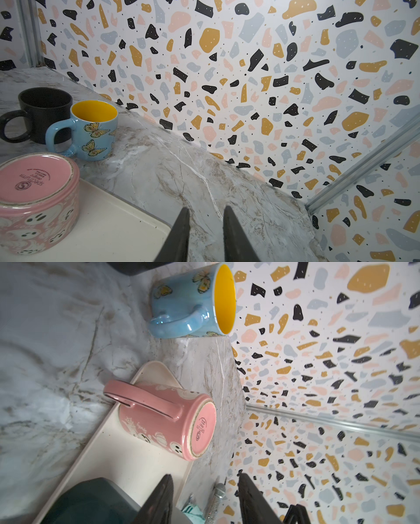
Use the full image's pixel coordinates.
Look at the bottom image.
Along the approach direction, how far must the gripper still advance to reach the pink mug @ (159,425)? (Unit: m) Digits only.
0.085

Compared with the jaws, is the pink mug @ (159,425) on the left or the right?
left

